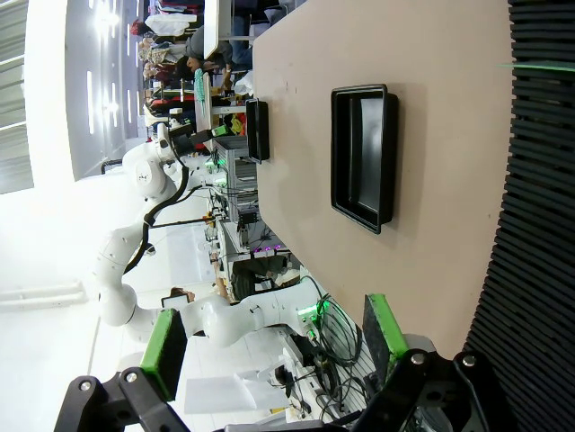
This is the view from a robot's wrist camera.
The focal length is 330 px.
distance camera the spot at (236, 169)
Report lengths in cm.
roughly 264.2 cm
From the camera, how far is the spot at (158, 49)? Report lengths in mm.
roughly 4364 mm
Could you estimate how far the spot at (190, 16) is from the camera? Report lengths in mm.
roughly 3519 mm
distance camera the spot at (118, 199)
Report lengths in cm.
roughly 381.6 cm
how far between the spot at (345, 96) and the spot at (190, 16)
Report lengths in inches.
roughly 165.2 in
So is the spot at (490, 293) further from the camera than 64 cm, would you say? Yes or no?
no
